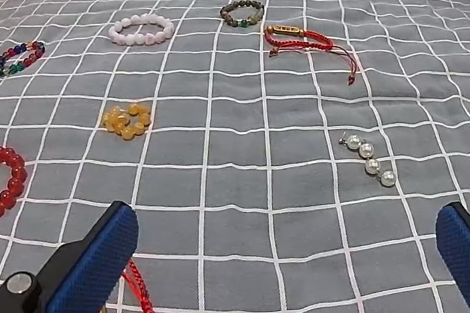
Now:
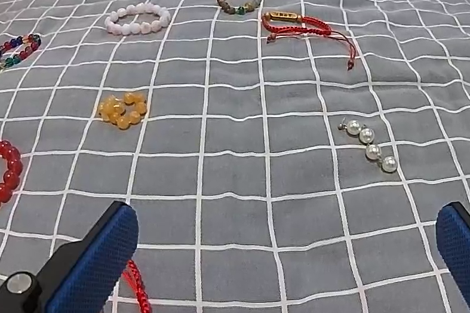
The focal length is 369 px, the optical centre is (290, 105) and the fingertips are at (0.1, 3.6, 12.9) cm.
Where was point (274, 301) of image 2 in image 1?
[275, 310]
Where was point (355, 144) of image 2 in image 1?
[355, 158]
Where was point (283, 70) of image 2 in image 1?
[286, 84]
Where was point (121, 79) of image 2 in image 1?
[125, 90]
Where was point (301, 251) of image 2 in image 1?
[301, 263]
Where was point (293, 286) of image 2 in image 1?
[293, 296]
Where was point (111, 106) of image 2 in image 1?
[116, 117]
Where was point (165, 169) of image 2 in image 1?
[169, 180]
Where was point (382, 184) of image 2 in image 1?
[381, 198]
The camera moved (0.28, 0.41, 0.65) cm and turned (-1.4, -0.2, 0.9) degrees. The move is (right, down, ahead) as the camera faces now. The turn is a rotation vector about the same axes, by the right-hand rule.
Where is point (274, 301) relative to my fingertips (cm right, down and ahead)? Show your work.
Match in image 1: (275, 310)
Lens distortion: too large to triangulate
Depth by eye: about 19.1 cm
Right of the camera: about -0.9 cm
Down from the camera: about 11.3 cm
From the fingertips = (right, down, depth) - fingertips = (-0.9, 11.3, 19.1) - (0.1, 3.6, 12.9) = (-1.0, 7.7, 6.2) cm
Would closing now pinch that exact spot? no
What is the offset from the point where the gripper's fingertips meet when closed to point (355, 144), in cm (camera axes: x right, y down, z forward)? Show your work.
Match in image 1: (355, 158)
Lens distortion: small
Corrected for the turn = (355, 158) rotated by (1.4, 0.2, -0.9) degrees = (357, 148)
Disparity in y = 148 - 144 = 4 px, too small to triangulate
Depth by eye: about 28.2 cm
Right of the camera = (x - centre x) * depth / focal length = (355 - 290) * 28.2 / 369 = 5.0 cm
Down from the camera = (y - centre y) * depth / focal length = (144 - 105) * 28.2 / 369 = 3.0 cm
From the fingertips = (right, down, depth) - fingertips = (5.0, 3.0, 28.2) - (0.1, 3.6, 12.9) = (4.9, -0.6, 15.3) cm
Would closing now pinch that exact spot? no
